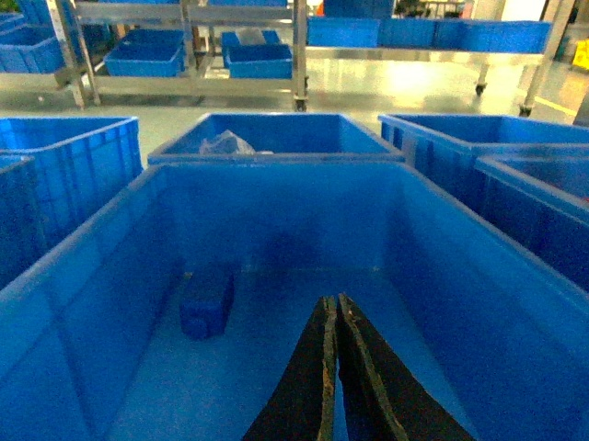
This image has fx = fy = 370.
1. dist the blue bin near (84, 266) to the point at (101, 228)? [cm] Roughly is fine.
4
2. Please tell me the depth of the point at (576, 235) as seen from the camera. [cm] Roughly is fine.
34
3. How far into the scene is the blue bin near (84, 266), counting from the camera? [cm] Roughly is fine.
26
